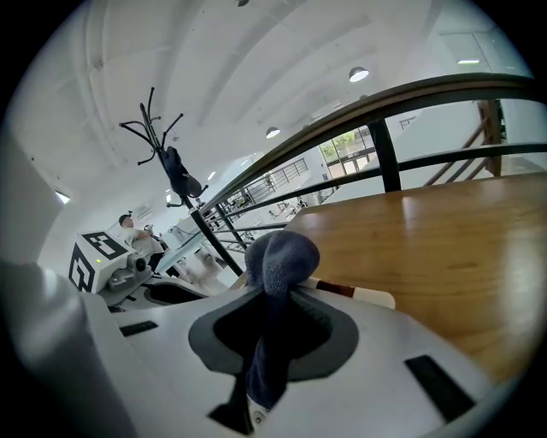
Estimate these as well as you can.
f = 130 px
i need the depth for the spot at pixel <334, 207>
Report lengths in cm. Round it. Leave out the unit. 44
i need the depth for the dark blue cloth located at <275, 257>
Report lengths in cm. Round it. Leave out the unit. 10
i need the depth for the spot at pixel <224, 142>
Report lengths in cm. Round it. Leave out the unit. 463
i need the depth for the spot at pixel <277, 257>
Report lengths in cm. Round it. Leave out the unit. 10
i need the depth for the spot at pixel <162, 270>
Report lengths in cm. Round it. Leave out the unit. 145
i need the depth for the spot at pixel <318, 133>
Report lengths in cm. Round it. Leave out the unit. 39
